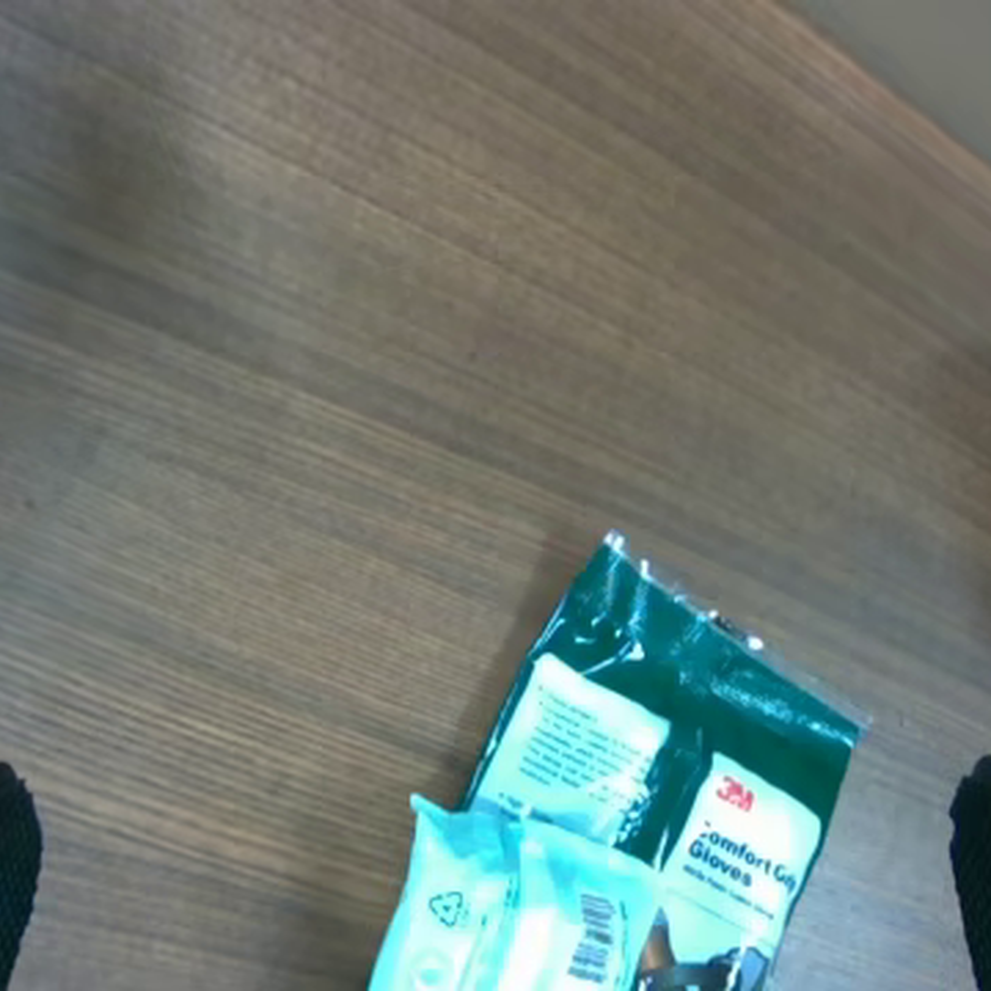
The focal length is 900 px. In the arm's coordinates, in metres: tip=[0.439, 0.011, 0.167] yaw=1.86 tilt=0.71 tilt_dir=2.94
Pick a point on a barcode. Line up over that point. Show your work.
Barcode: pixel (598, 909)
Spot straight below the gripper: (261, 698)
Offset right in the picture ≈ 0.097 m
Offset up in the picture ≈ -0.060 m
Picture right, in the arm's axes = (cos(yaw), sin(yaw)) = (cos(1.86), sin(1.86)) = (-0.285, 0.958)
Picture up, in the arm's axes = (-sin(yaw), cos(yaw)) = (-0.958, -0.285)
Move = offset right · picture right + offset up · picture up = 0.097 · (-0.285, 0.958) + (-0.060) · (-0.958, -0.285) = (0.030, 0.110) m
Goal = tip + move = (0.439, 0.011) + (0.030, 0.110) = (0.469, 0.121) m
Distance to move = √(0.030² + 0.110²) = 0.114 m
Lined up before moving (within 0.02 m)? 0.114 ≥ 0.02, so no
